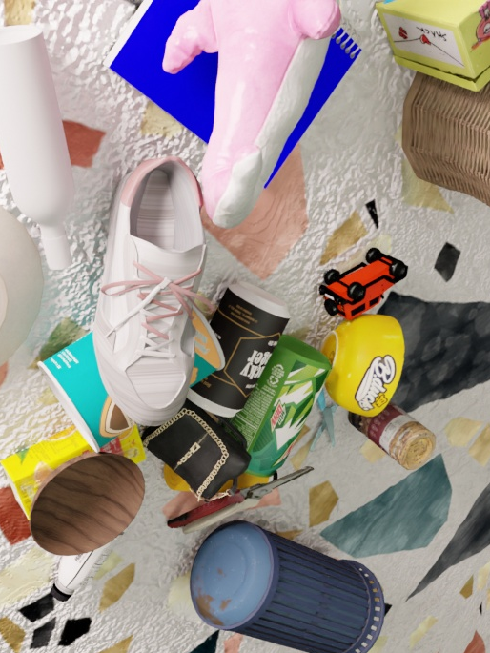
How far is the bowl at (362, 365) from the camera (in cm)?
99.2
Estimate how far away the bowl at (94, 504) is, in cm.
85.3
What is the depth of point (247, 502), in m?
0.973
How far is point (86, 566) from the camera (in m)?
0.925
